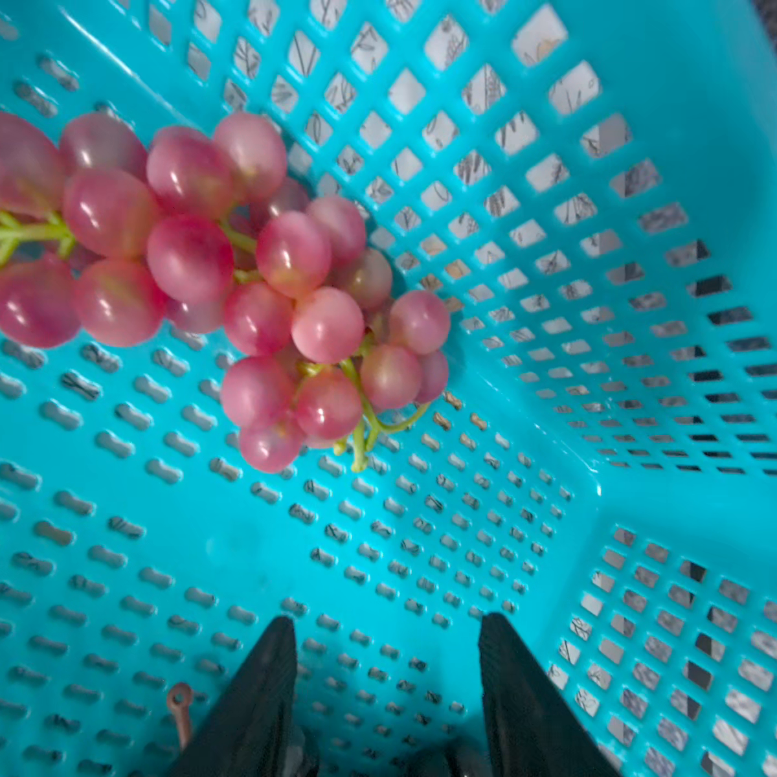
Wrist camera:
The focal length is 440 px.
Operator: Would the gripper have to move left or right to meet the basket at pixel <763, 337>?
a) left b) right
Robot: b) right
Operator: How much should the hand move up or down, in its own frame, to line up with the basket at pixel <763, 337>?
a) up 0.05 m b) down 0.05 m
Robot: a) up 0.05 m
Operator: The basket at pixel <763, 337> — depth?
a) 0.18 m b) 0.10 m
Robot: b) 0.10 m
